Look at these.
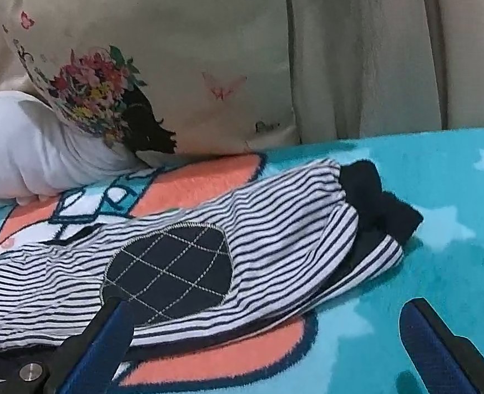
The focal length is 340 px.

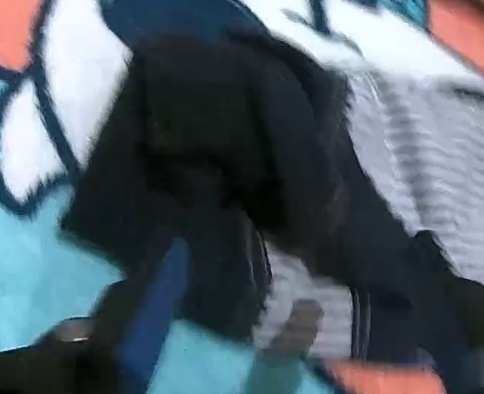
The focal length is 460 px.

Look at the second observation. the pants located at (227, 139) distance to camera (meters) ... 0.16
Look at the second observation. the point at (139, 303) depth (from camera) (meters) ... 0.09
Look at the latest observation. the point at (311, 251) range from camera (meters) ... 0.17
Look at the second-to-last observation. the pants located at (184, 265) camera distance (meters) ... 0.24
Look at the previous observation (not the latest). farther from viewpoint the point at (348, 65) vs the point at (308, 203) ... point at (348, 65)
